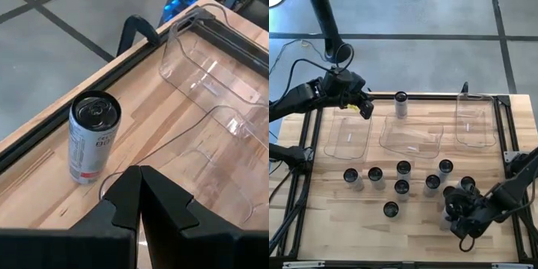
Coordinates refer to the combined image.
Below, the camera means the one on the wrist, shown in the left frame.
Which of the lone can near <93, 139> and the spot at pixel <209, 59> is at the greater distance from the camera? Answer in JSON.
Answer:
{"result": "spot at pixel <209, 59>"}
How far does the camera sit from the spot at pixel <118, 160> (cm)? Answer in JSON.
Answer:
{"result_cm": 42.7}
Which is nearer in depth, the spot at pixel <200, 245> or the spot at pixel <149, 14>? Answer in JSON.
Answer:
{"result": "spot at pixel <200, 245>"}
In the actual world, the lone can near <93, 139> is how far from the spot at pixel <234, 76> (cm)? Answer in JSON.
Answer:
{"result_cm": 44.8}
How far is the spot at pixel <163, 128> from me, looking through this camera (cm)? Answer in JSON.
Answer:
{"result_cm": 48.1}
